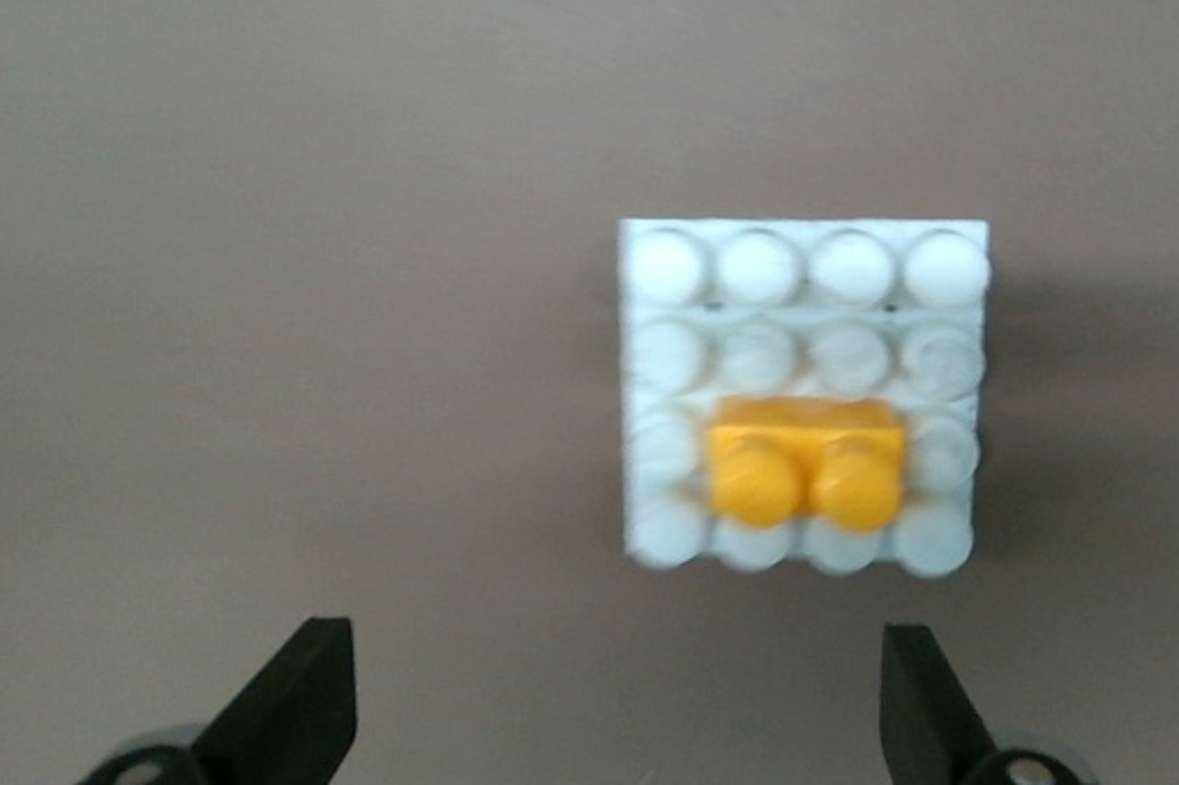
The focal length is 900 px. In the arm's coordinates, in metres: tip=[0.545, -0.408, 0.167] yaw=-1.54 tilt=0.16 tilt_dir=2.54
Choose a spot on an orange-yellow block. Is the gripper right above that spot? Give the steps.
Orange-yellow block: pixel (787, 455)
Spot straight below the gripper: (691, 383)
Error right in the picture ~ 0.033 m
Error up in the picture ~ -0.015 m
Picture right, in the arm's axes = (cos(yaw), sin(yaw)) = (cos(-1.54), sin(-1.54)) = (0.031, -1.000)
Picture up, in the arm's axes = (-sin(yaw), cos(yaw)) = (1.000, 0.031)
Move = error right * picture right + error up * picture up = 0.033 * (0.031, -1.000) + (-0.015) * (1.000, 0.031) = (-0.014, -0.033) m
New position = tip + move = (0.545, -0.408) + (-0.014, -0.033) = (0.531, -0.441) m
Length of the move = sqrt((-0.014)**2 + (-0.033)**2) = 0.036 m
Lined up (within 0.02 m)? 0.036 >= 0.02, so no
